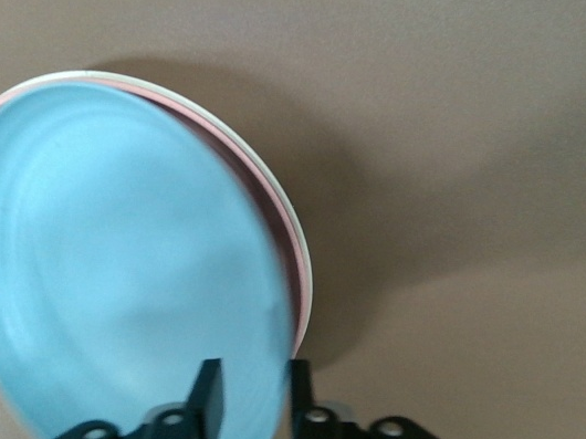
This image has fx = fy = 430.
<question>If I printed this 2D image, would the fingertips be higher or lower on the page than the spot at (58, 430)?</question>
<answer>In the 2D image, the fingertips appear higher than the spot at (58, 430).</answer>
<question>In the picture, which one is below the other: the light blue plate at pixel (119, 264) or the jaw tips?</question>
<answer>In the picture, the jaw tips are below the light blue plate at pixel (119, 264).</answer>
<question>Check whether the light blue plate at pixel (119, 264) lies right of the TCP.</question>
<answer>no</answer>
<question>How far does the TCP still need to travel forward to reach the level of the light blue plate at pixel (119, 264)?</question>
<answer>Around 62 mm to go.</answer>
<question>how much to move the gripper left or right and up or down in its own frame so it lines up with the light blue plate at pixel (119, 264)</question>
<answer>The gripper should go 73 mm to the left and 32 mm up.</answer>
